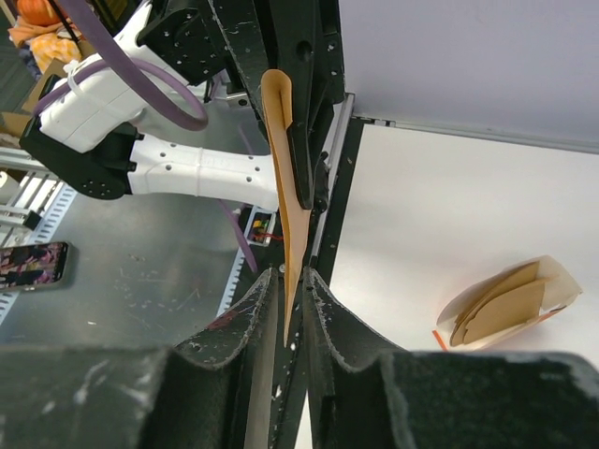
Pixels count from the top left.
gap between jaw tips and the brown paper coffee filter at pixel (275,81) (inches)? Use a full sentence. From the end effector fingertips to the brown paper coffee filter at pixel (275,81) it is 3.6 inches.
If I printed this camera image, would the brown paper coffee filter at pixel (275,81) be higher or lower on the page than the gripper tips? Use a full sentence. The brown paper coffee filter at pixel (275,81) is higher in the camera image.
